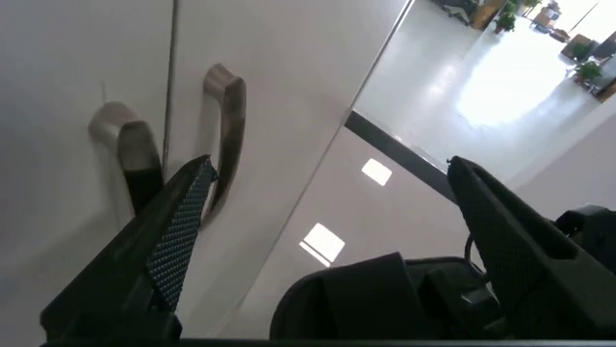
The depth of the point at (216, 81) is 94 millimeters.
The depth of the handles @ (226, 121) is 102 millimeters.
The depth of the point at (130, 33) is 66 millimeters.
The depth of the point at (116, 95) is 72 millimeters.
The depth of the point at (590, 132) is 979 millimeters.
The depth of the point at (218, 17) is 86 millimeters.
